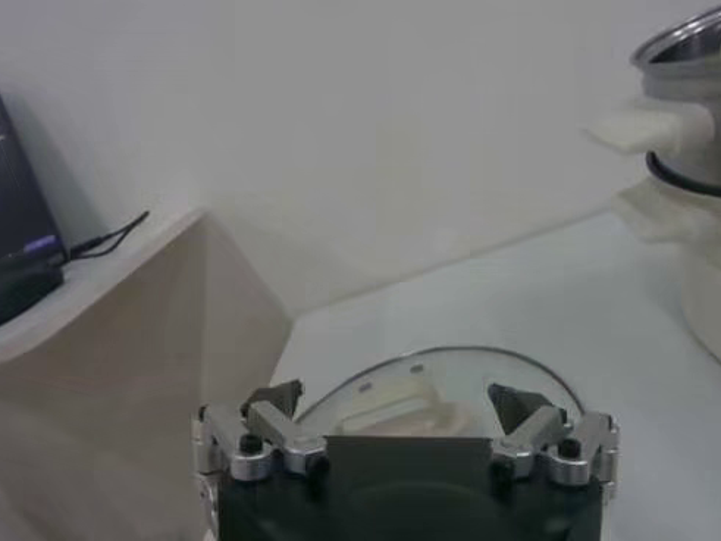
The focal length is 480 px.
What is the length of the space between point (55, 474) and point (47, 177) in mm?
574

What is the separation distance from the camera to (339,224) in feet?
2.19

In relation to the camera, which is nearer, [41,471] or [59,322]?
[59,322]

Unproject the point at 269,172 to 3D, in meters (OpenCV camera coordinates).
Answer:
(-0.121, -0.130, 0.650)

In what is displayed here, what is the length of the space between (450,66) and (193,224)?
40.1 cm

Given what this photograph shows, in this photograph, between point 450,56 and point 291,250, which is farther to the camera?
point 291,250

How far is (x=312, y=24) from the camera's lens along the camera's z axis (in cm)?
57.1

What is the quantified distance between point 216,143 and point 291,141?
0.330 ft

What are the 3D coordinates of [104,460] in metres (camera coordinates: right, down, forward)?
(-0.463, 0.345, 0.886)

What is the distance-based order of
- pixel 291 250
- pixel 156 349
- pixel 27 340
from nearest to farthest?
pixel 27 340 → pixel 291 250 → pixel 156 349

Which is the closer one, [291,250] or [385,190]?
[385,190]

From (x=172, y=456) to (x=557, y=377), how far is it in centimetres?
73.2

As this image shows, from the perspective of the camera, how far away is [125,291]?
738mm

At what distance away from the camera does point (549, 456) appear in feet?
0.49

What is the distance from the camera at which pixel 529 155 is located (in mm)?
599

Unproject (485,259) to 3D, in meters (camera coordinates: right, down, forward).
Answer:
(0.166, -0.015, 0.634)

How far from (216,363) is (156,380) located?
0.356 ft

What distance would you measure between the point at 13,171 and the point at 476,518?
29.36 inches

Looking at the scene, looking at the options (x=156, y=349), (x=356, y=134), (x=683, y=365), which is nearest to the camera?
(x=683, y=365)

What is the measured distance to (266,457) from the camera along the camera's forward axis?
15.3 cm

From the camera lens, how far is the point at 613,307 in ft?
1.46

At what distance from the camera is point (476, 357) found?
0.46 meters

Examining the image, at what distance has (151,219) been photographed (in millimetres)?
672
